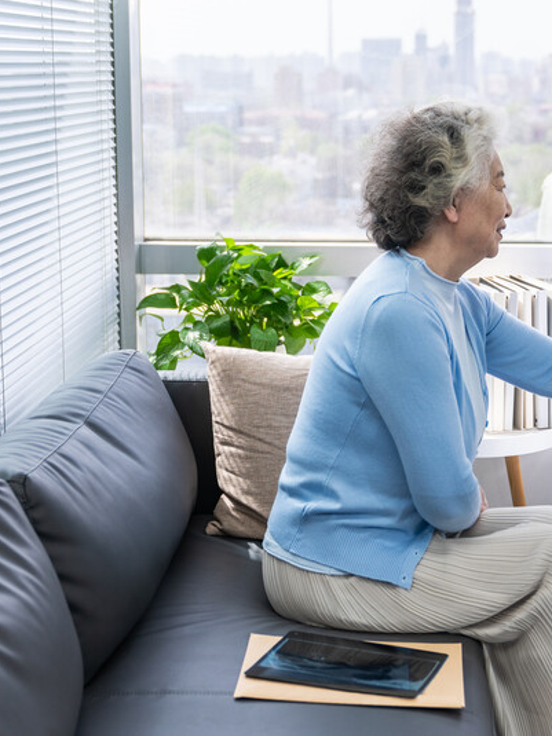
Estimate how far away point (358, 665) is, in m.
1.970
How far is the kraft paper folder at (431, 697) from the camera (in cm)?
190.1
